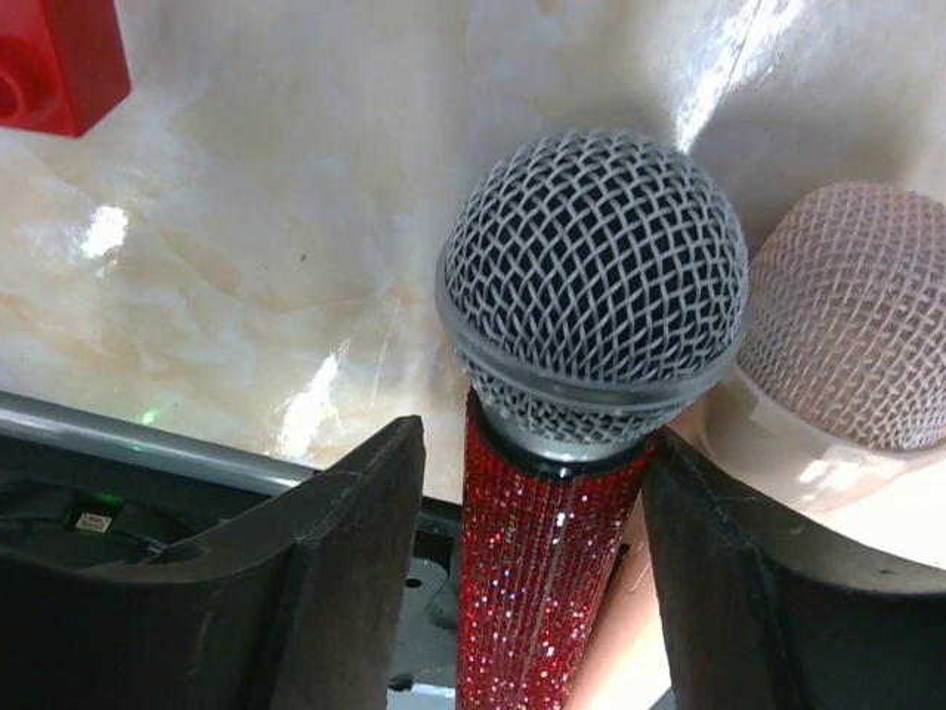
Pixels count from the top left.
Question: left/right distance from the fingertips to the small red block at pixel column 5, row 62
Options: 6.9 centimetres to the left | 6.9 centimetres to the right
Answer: 6.9 centimetres to the left

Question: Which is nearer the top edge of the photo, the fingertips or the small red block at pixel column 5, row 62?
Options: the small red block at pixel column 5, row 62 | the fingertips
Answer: the small red block at pixel column 5, row 62

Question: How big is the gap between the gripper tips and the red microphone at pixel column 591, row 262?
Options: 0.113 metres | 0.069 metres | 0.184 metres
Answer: 0.069 metres

